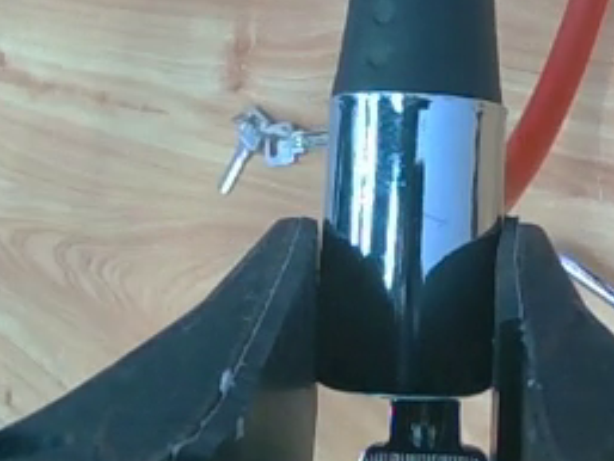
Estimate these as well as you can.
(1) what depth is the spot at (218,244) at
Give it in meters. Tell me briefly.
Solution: Looking through the camera, the spot at (218,244) is about 0.471 m away.
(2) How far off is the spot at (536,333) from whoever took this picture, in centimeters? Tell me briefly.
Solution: The spot at (536,333) sits 9.8 cm from the camera.
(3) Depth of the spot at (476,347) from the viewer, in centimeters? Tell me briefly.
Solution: The depth of the spot at (476,347) is 13.1 cm.
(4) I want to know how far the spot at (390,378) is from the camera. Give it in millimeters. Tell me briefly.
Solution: From the lens, the spot at (390,378) is about 131 mm away.
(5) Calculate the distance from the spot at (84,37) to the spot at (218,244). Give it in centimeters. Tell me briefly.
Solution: The real-world distance between the spot at (84,37) and the spot at (218,244) is approximately 16.9 cm.
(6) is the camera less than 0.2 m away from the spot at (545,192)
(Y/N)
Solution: N.
